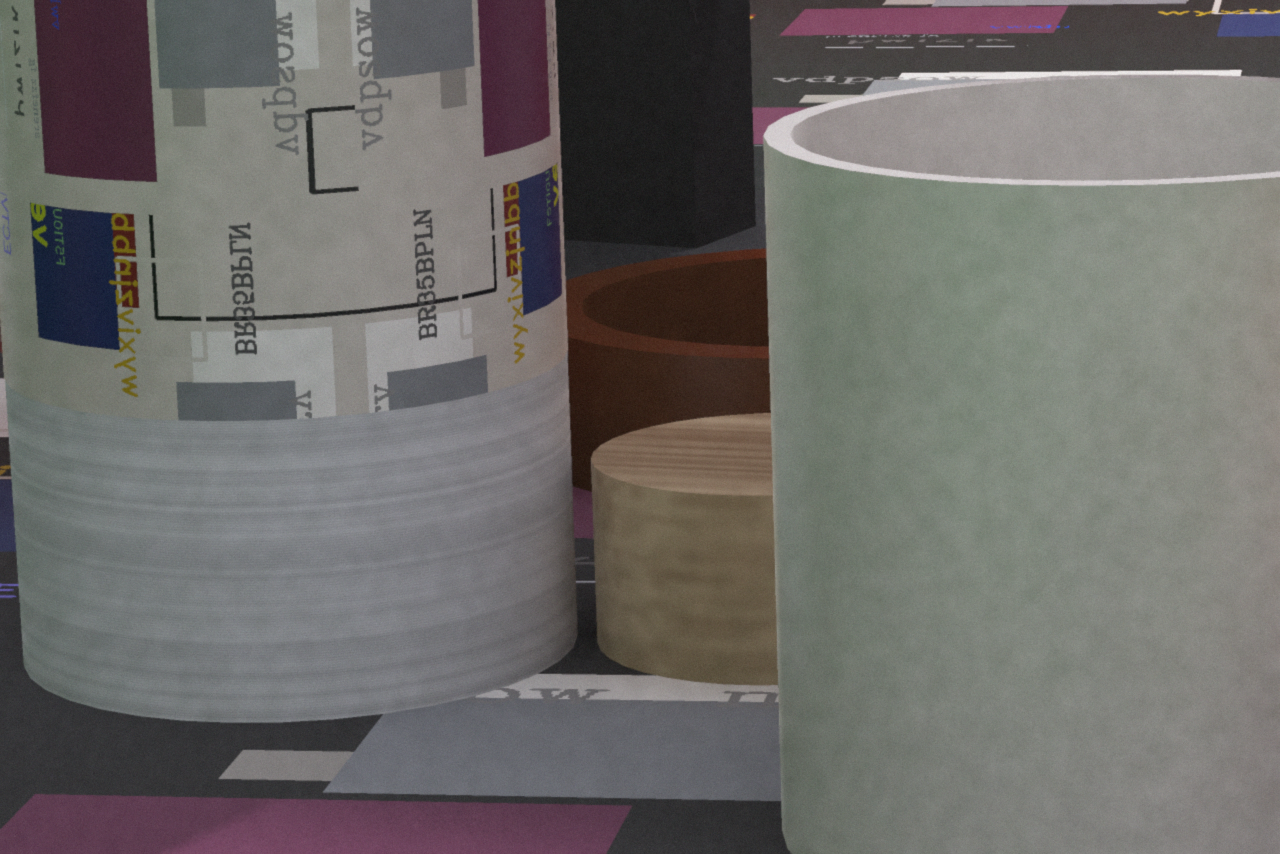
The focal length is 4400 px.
Q: depth of the mug seen at (1028, 466)
Round it.
A: 18 inches
Q: depth from camera for pixel (767, 448)
Round it.
A: 24 inches
Q: Estimate the distance that separates pixel (767, 448) and the mug seen at (1028, 466). Round it.
A: 5 inches
